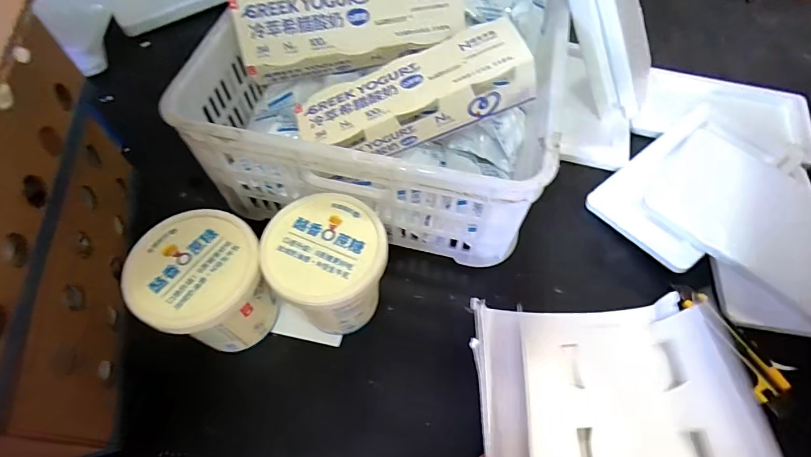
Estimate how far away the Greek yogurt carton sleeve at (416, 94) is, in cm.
50.2
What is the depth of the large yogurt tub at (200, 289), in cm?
43.2
